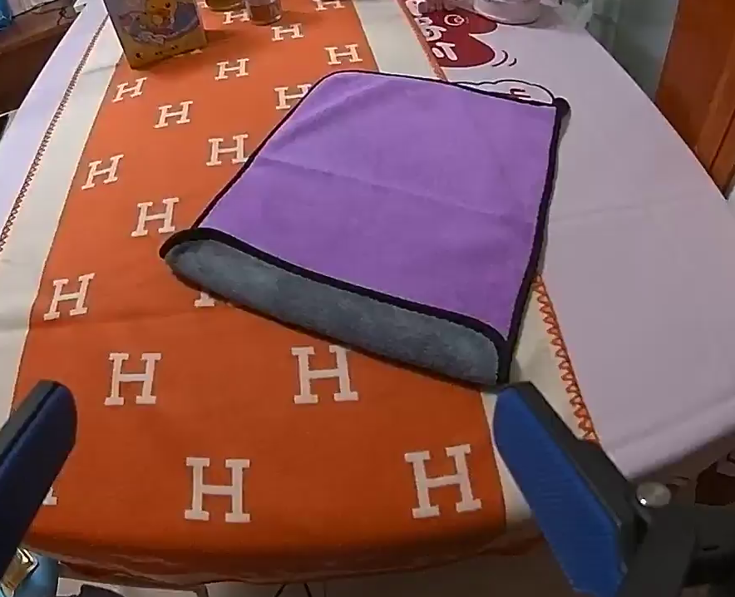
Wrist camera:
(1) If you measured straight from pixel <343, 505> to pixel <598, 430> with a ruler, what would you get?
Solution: 18.2 centimetres
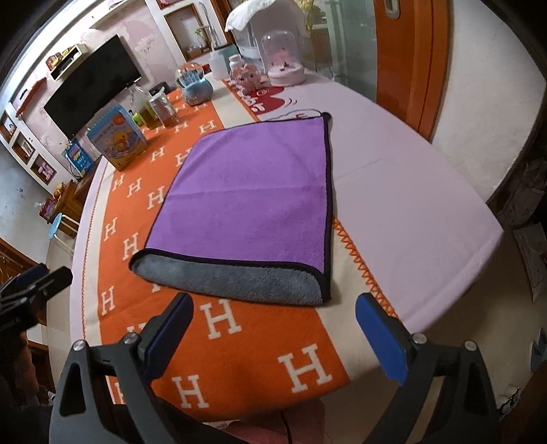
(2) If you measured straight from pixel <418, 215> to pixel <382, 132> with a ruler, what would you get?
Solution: 18.4 centimetres
